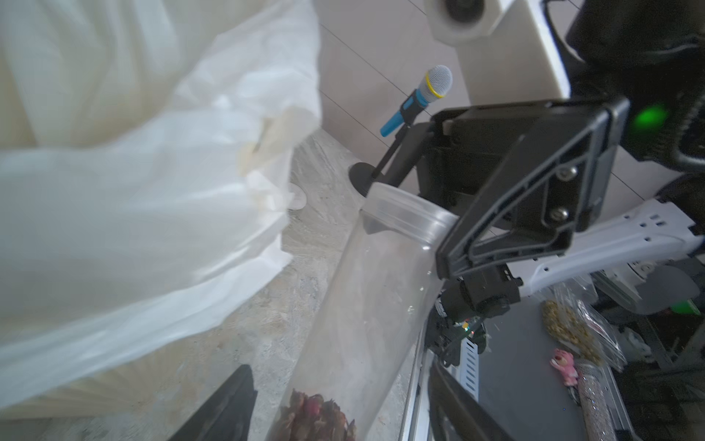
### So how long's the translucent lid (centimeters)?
4.5

